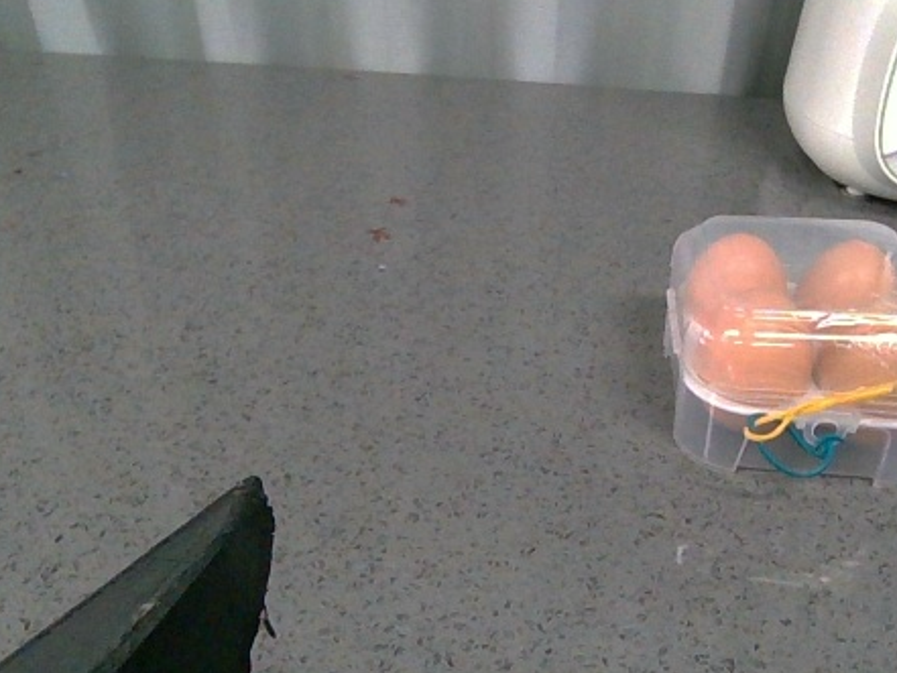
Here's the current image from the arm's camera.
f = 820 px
The distance separating the closed box at 812,352 from the fingertips is 8.1 inches.
